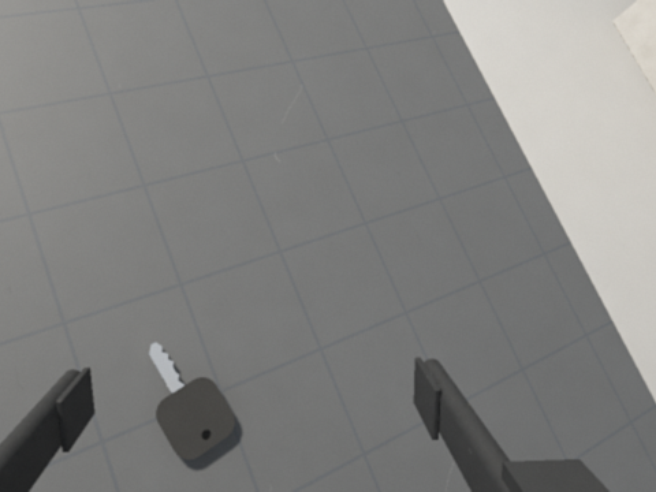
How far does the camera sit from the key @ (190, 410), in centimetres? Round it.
Estimated at 21 cm.
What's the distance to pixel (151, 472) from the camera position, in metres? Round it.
Around 0.20 m.
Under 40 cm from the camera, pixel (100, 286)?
Yes.
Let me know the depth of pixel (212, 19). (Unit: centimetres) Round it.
Looks like 28 cm.
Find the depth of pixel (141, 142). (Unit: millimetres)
About 243 mm from the camera.
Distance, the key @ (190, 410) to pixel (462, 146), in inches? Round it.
Close to 8 in.
